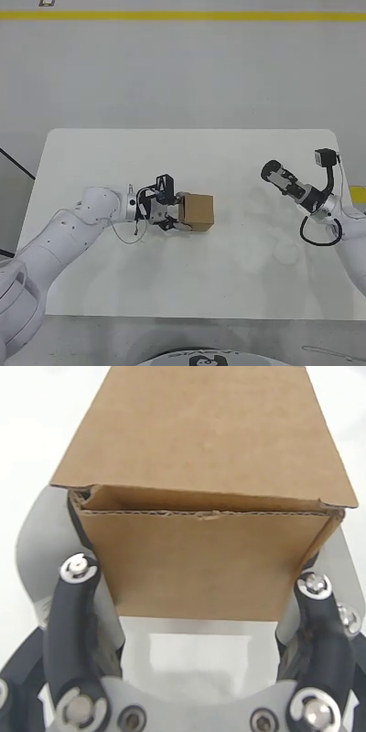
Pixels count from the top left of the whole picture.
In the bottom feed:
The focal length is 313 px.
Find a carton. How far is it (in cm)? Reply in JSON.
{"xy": [201, 444], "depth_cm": 9.9}
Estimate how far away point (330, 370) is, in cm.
27.6
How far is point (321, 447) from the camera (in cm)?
10.1
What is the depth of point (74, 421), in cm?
24.0
